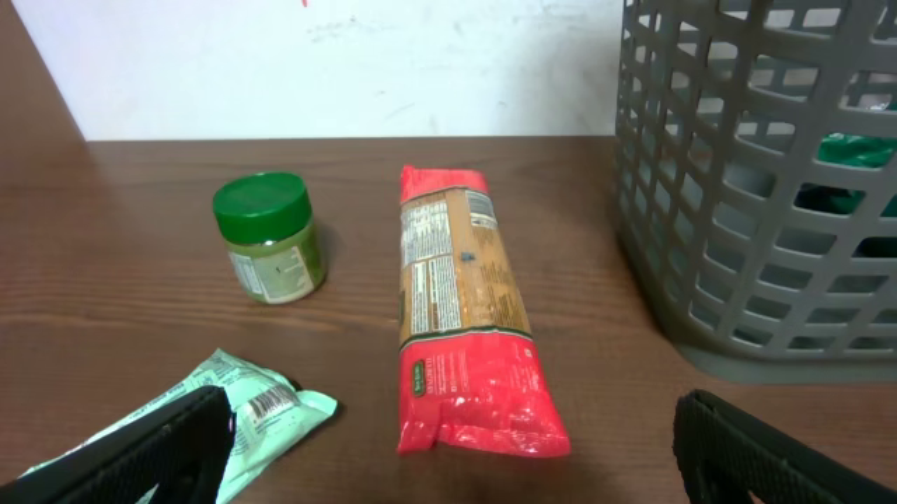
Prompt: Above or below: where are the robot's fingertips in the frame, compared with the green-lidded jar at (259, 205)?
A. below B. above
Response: A. below

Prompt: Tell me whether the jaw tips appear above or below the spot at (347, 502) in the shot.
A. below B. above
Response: B. above

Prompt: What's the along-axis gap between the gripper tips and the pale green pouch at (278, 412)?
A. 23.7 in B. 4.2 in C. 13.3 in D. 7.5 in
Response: B. 4.2 in

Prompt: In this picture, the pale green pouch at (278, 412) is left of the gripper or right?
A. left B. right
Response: A. left

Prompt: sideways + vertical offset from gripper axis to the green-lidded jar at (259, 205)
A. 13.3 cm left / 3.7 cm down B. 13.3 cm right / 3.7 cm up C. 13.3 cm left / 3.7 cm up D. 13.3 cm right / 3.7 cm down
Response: A. 13.3 cm left / 3.7 cm down

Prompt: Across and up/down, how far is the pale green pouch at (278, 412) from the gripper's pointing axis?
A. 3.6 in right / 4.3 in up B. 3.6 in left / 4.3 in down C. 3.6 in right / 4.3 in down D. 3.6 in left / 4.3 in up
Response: B. 3.6 in left / 4.3 in down

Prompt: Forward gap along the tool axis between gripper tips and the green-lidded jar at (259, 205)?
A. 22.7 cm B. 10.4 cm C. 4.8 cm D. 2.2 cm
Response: A. 22.7 cm

